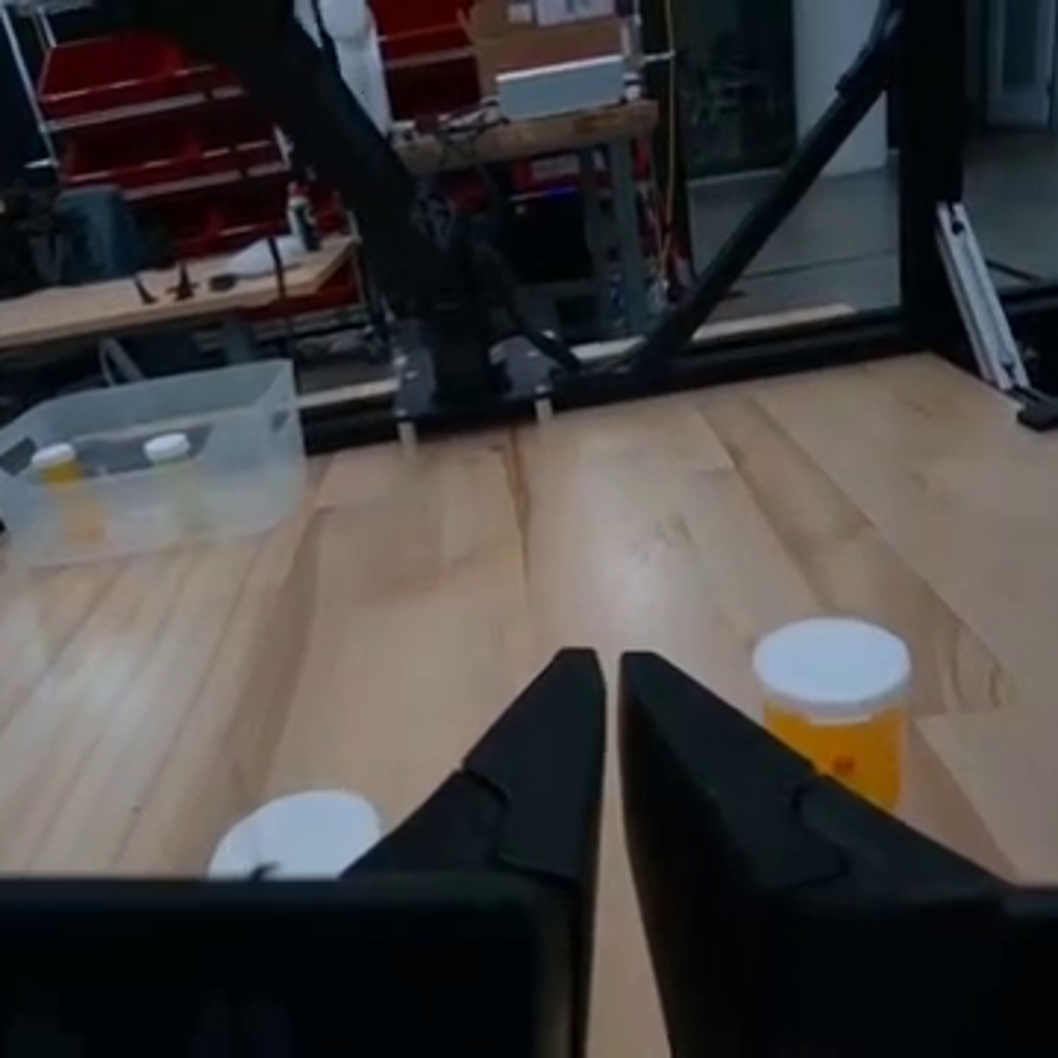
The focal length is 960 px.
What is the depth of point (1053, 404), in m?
0.585
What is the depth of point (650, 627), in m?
0.442
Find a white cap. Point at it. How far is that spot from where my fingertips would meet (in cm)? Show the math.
Where the fingertips would meet: at (625, 704), depth ≈ 11.0 cm
White cap: at (833, 665), depth ≈ 28.5 cm
Forward = object depth - fingertip depth = 28.5 - 11.0 = 17.5 cm
Right of the fingertips ≈ 7.9 cm
Down from the fingertips ≈ 1.9 cm
Straight-line distance = √(forward² + right² + down²) = √(17.5² + 7.9² + 1.9²) = 19.3 cm
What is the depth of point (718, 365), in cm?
74.5
